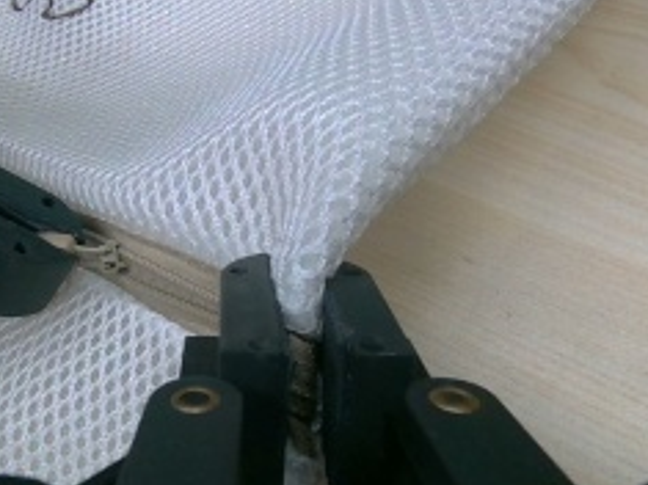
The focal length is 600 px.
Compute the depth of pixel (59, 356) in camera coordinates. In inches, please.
around 5.2 in
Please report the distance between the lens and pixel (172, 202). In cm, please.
around 12.9 cm
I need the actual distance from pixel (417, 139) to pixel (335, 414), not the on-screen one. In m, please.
around 0.055 m
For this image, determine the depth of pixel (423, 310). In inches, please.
around 6.4 in
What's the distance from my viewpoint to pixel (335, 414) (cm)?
around 8.0 cm
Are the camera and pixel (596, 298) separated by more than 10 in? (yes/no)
no
